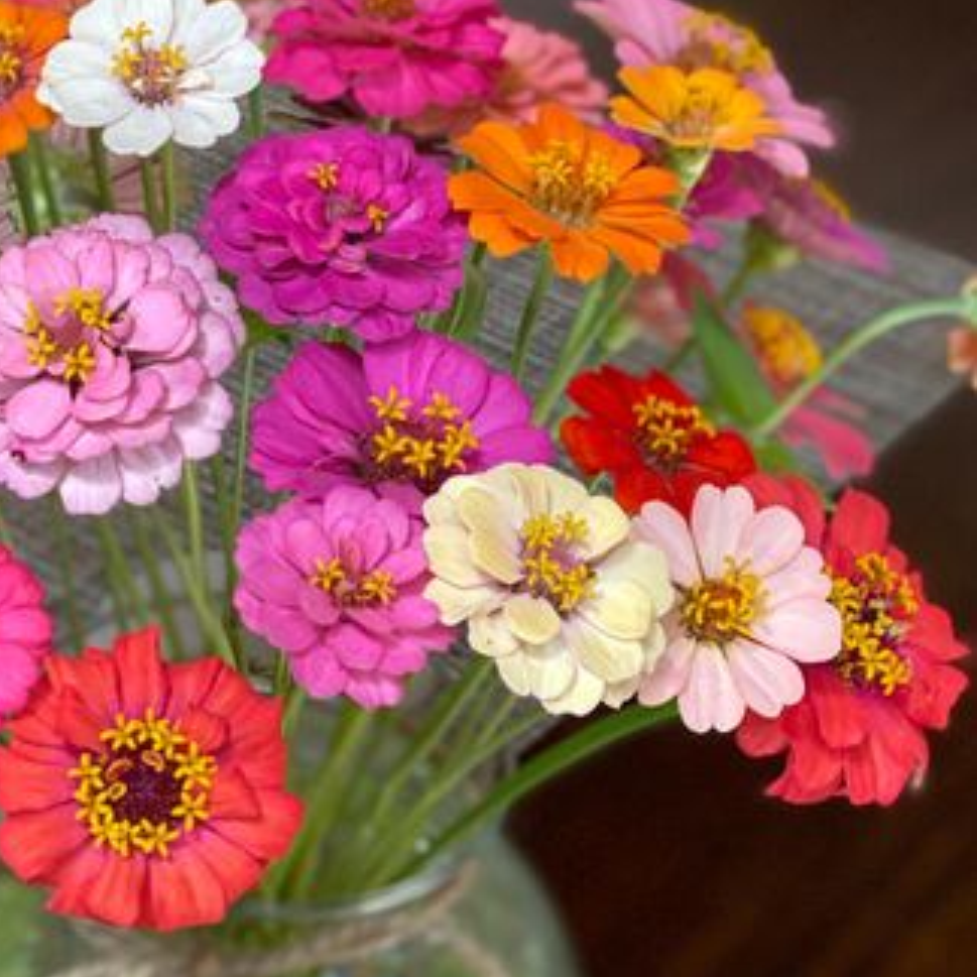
### Estimate how far from the lens the white zinnia @ (548, 585) is. Measure in cm. A rough figure will do.
68

### Distance of the red zinnia @ (866, 669) relative to the flower bouquet @ (273, 609)? Measure in cm. A rough figure will do.
12

### Estimate how far the white zinnia @ (548, 585) lies from the light pink zinnia @ (95, 364) in the physical scene. Measure in cm. A rough figure will do.
10

### How far away from the viewer does the flower bouquet sit? Measure in cm. A rough figure will do.
69

